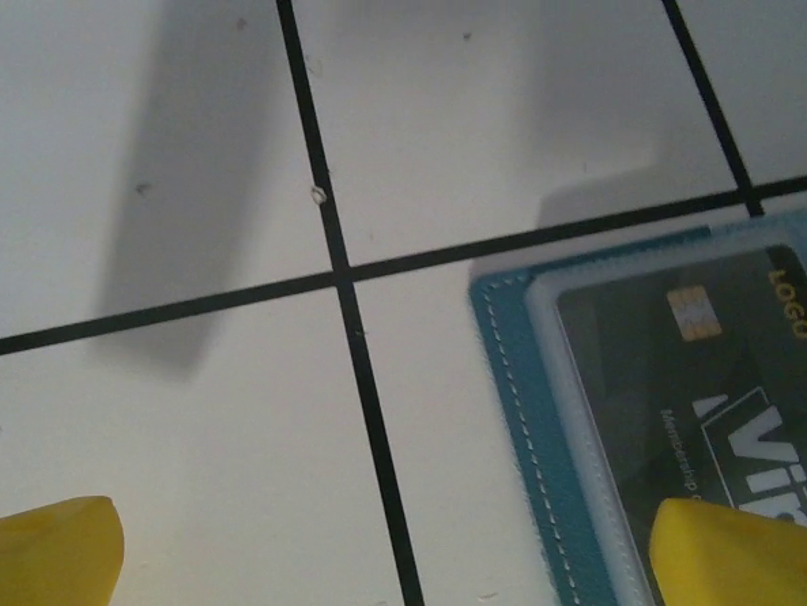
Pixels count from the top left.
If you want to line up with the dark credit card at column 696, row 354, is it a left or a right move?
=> Right, judging by the image.
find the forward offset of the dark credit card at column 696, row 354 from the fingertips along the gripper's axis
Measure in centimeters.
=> The dark credit card at column 696, row 354: 2.8 cm.
